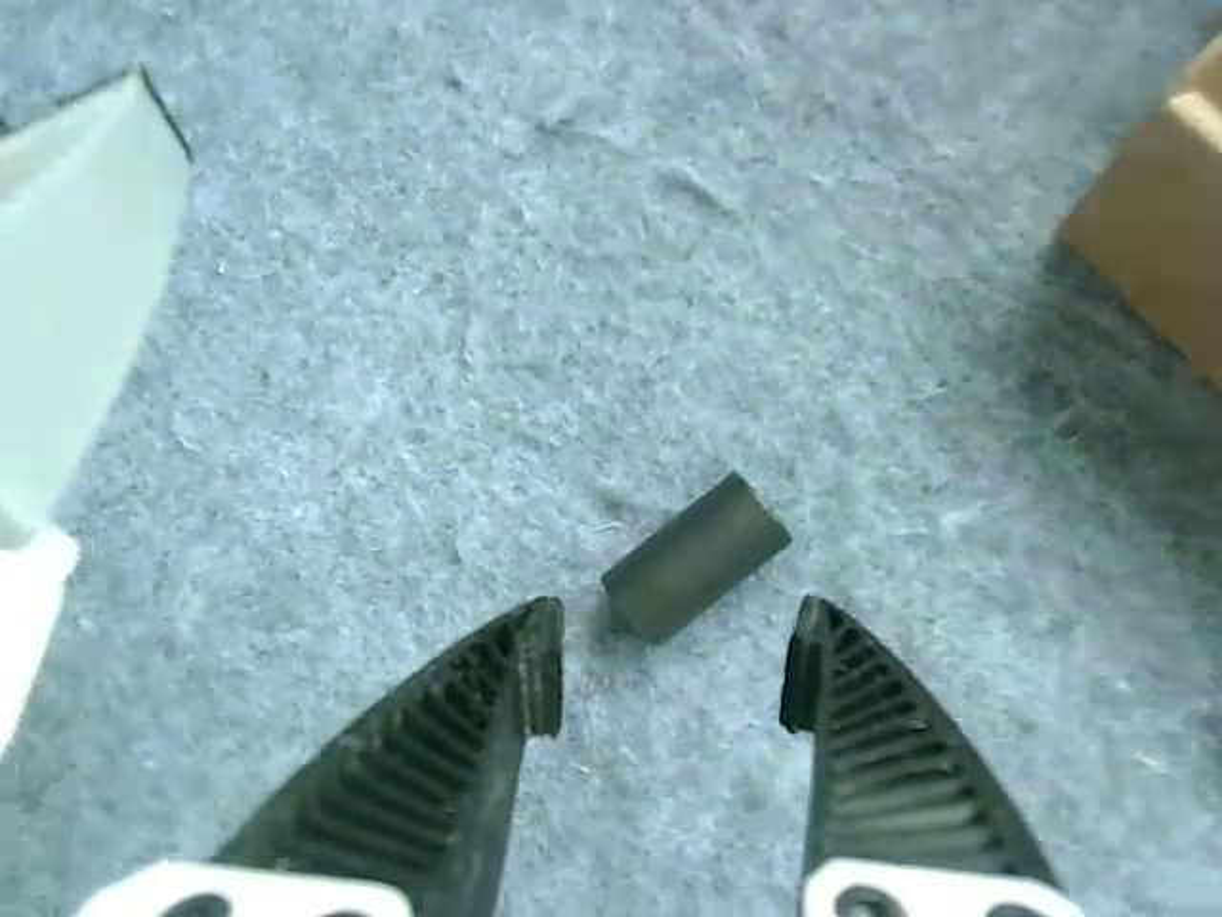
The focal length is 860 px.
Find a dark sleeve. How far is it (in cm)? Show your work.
Position in the image: (697, 554)
Endpoints: (662, 527), (718, 598)
Apparent span = sqrt((718 - 662)^2 + (598 - 527)^2) = 90 px
Physical span ≈ 1.7 cm
Depth = focal length * physical span / apparent span = 860 * 1.7 / 90 = 16.2 cm
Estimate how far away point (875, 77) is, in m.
0.19
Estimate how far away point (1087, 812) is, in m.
0.16
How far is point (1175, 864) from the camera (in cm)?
15.2
